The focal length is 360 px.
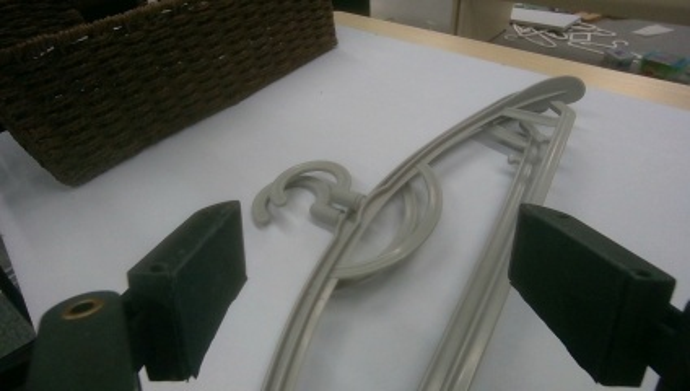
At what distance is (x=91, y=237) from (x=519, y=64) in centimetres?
50.4

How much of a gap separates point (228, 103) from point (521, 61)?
1.224 feet

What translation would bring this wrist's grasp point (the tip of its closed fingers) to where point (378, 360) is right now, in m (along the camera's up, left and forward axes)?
(-0.085, -0.010, 0.084)

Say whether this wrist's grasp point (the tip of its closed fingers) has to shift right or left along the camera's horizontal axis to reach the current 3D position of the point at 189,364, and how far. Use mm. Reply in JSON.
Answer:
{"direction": "left", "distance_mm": 39}

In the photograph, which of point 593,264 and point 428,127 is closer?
point 593,264

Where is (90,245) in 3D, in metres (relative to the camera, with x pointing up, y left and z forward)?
(-0.040, 0.203, 0.281)

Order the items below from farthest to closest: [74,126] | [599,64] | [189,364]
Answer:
[599,64]
[74,126]
[189,364]

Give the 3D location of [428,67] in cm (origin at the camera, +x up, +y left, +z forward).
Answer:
(15.8, -10.4, 43.6)

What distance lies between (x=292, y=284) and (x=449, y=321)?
0.10m

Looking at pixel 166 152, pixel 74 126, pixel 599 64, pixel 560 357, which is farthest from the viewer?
pixel 599 64

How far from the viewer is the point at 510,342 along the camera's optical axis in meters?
0.20

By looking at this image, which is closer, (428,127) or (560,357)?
(560,357)

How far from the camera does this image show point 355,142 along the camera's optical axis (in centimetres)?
34.2

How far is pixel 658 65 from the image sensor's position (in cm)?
147.9

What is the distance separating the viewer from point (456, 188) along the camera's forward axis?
0.28 metres

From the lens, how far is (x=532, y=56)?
46.8 cm

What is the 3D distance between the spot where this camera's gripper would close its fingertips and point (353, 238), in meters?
0.14

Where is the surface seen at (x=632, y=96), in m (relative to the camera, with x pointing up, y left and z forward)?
(0.106, -0.309, 0.377)

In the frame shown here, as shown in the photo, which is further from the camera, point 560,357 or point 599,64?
point 599,64

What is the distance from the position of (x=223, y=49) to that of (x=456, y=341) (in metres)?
0.36

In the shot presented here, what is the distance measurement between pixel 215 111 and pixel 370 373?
32.8cm

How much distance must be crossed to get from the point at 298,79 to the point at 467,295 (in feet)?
1.11

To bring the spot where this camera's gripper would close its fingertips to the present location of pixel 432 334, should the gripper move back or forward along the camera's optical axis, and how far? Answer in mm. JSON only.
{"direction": "forward", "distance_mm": 92}

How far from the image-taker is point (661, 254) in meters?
0.22

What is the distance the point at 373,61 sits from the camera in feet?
1.52

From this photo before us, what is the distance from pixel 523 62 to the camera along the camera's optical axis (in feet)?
1.49

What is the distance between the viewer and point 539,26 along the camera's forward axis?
1.97 metres
